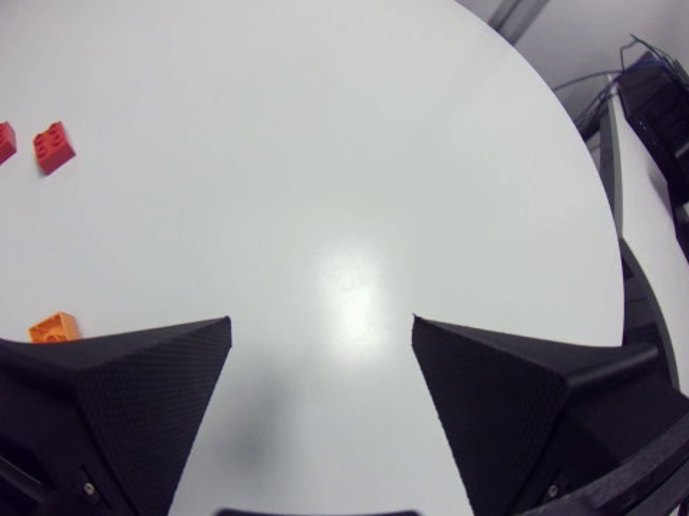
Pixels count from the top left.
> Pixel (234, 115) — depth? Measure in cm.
Close to 23.5 centimeters.
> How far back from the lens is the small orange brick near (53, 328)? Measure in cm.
I'd estimate 13.6 centimeters.
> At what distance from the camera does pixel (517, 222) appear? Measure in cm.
I'd estimate 28.6 centimeters.
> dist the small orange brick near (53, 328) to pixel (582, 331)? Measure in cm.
45.2 centimeters or so.
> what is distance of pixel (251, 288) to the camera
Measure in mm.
It's roughly 201 millimeters from the lens.
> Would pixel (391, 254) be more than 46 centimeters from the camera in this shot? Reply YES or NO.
NO
